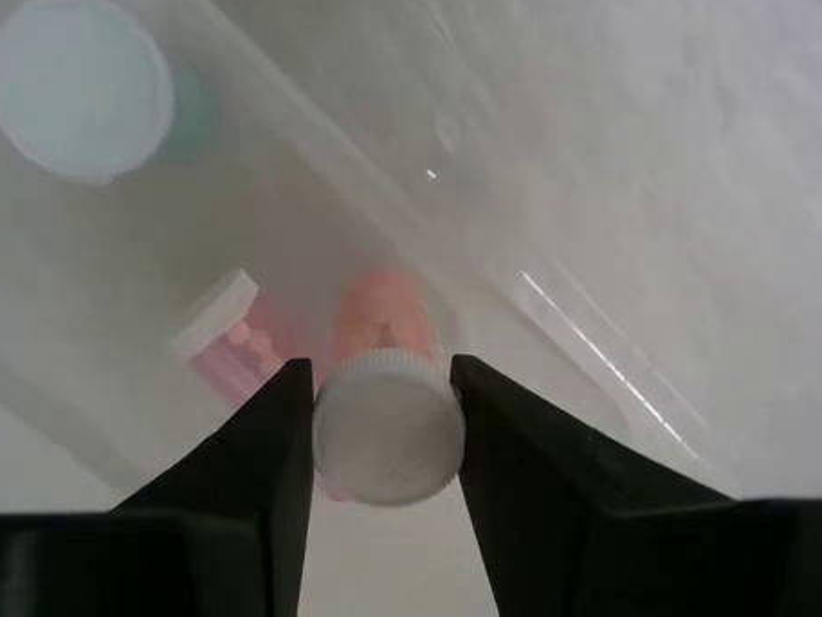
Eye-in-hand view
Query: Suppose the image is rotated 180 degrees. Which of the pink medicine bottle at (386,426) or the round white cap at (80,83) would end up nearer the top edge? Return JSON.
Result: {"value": "the pink medicine bottle"}
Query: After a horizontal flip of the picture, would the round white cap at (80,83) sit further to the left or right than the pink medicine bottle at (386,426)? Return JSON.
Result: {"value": "right"}
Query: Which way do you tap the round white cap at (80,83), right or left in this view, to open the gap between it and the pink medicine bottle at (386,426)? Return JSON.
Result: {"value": "left"}
